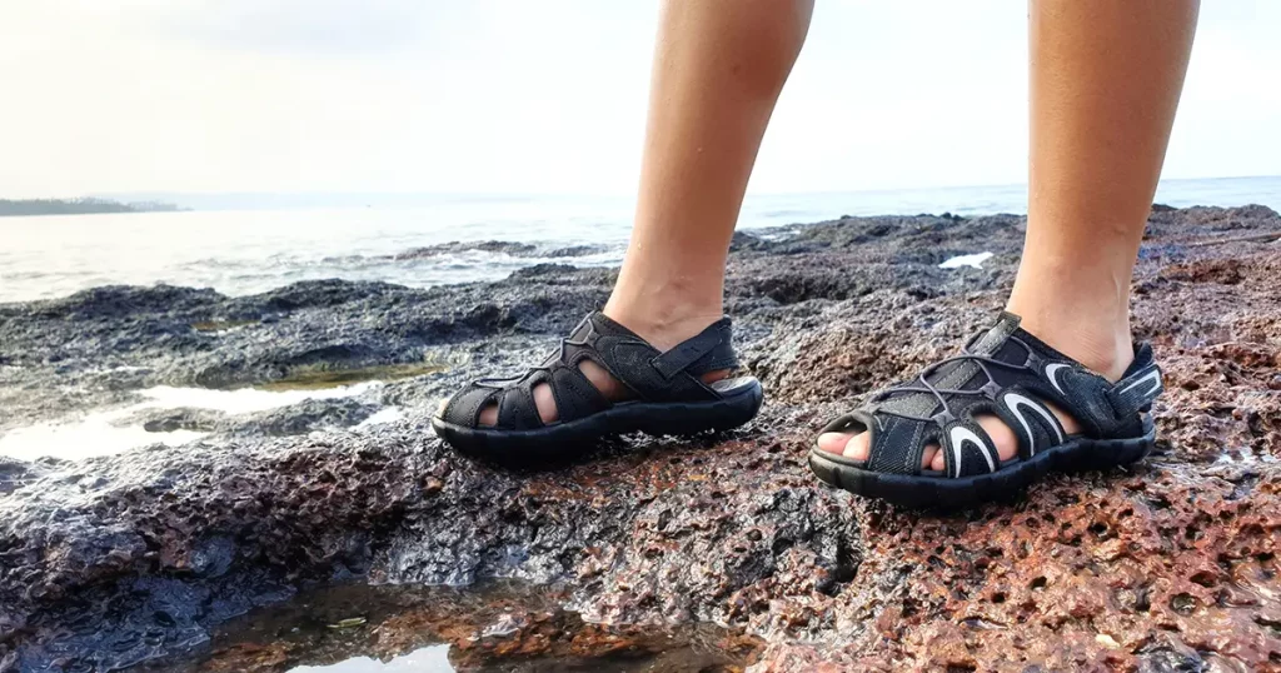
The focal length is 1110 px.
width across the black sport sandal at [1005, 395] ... 0.119 m
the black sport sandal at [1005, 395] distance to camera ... 0.828 m
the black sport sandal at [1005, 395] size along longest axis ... 0.267 m
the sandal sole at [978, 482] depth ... 0.791 m
